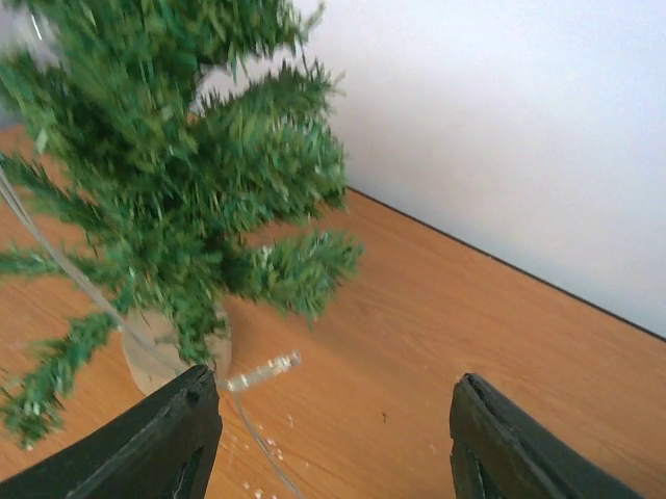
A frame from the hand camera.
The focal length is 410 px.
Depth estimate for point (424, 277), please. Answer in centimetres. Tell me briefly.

The distance between the lens and point (424, 277) is 54.1 cm.

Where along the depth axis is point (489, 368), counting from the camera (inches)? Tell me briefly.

In camera coordinates, point (489, 368) has a depth of 17.9 in.

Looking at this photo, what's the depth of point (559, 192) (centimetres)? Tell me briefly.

The camera sees point (559, 192) at a depth of 51.6 cm.

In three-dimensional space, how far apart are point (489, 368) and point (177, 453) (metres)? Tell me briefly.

Point (489, 368) and point (177, 453) sit about 0.441 m from each other.

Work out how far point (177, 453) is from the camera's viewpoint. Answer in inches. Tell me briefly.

The distance from the camera to point (177, 453) is 3.0 in.

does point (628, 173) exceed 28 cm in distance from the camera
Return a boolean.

true

